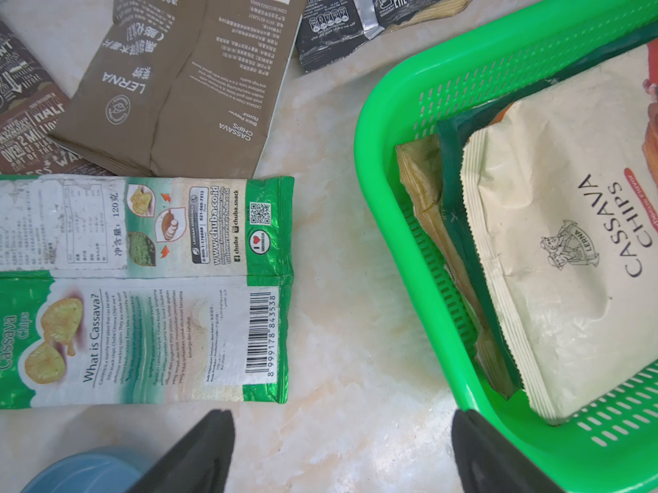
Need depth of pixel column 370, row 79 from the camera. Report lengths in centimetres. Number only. 28.6
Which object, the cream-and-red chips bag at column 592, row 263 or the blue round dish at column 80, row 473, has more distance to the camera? blue round dish
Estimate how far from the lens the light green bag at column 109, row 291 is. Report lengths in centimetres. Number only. 22.8
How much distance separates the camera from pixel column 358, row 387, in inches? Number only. 9.1
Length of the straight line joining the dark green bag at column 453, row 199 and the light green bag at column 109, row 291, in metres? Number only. 0.283
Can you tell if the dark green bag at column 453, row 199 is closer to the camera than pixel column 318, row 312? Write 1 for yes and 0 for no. 1
